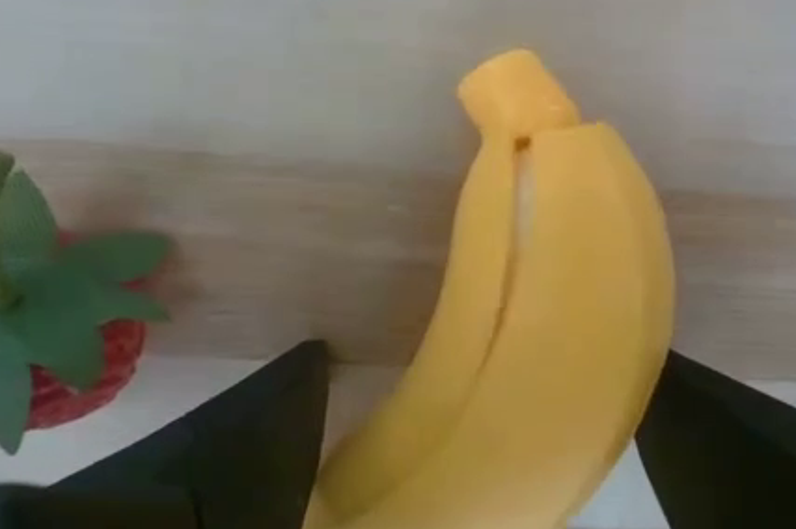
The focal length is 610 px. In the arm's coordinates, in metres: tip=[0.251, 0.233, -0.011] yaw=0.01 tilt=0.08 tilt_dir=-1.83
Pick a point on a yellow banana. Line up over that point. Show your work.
Yellow banana: at (539, 349)
Going straight down, the gripper lands at: (479, 362)
Gap right in the picture ≈ 0.005 m
Gap up in the picture ≈ 0.020 m
Picture right, in the arm's axes = (cos(yaw), sin(yaw)) = (cos(0.01), sin(0.01)) = (1.000, 0.010)
Picture up, in the arm's axes = (-sin(yaw), cos(yaw)) = (-0.010, 1.000)
Move = gap right × picture right + gap up × picture up = 0.005 × (1.000, 0.010) + 0.020 × (-0.010, 1.000) = (0.005, 0.020) m
Goal = tip + move = (0.251, 0.233) + (0.005, 0.020) = (0.256, 0.253) m
Distance to move = √(0.005² + 0.020²) = 0.021 m
Lined up already (within 0.02 m)? 0.021 ≥ 0.02, so no
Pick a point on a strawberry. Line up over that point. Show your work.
Strawberry: at (10, 321)
Going straight down, the gripper lands at: (479, 362)
Gap right in the picture ≈ -0.063 m
Gap up in the picture ≈ 0.022 m
Picture right, in the arm's axes = (cos(yaw), sin(yaw)) = (cos(0.01), sin(0.01)) = (1.000, 0.010)
Picture up, in the arm's axes = (-sin(yaw), cos(yaw)) = (-0.010, 1.000)
Move = gap right × picture right + gap up × picture up = -0.063 × (1.000, 0.010) + 0.022 × (-0.010, 1.000) = (-0.063, 0.021) m
Goal = tip + move = (0.251, 0.233) + (-0.063, 0.021) = (0.188, 0.254) m
Distance to move = √((-0.063)² + 0.021²) = 0.066 m
Lined up already (within 0.02 m)? 0.066 ≥ 0.02, so no
